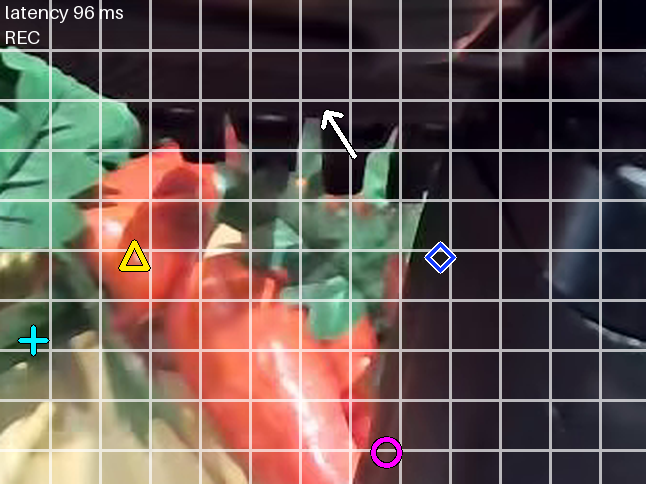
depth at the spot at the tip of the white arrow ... 0.08 metres
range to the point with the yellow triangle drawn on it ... 0.16 metres
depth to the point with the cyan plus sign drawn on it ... 0.16 metres
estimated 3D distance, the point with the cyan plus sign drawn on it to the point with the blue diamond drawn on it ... 0.13 metres
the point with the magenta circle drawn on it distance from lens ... 0.07 metres
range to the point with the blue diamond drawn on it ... 0.06 metres
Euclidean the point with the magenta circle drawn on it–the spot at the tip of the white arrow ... 0.04 metres
